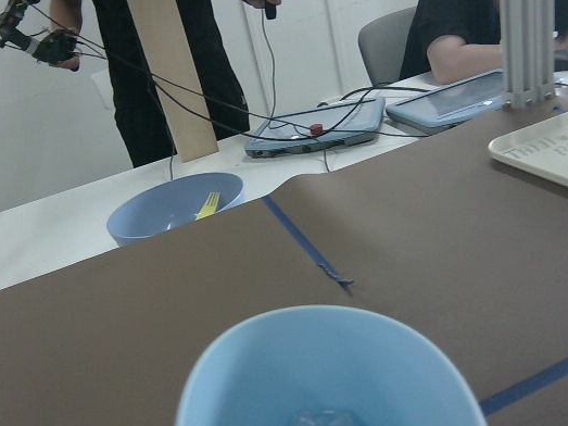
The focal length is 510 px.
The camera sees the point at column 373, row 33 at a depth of 1.64 m.
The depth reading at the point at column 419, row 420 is 0.19 m.
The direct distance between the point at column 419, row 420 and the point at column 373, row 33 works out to 1.62 m.
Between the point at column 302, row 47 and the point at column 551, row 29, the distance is 1.98 m.
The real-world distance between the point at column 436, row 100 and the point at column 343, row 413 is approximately 0.96 m.
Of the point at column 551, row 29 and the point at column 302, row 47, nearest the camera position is the point at column 551, row 29.
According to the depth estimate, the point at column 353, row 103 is 1.17 m from the camera.
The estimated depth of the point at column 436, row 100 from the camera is 1.07 m.
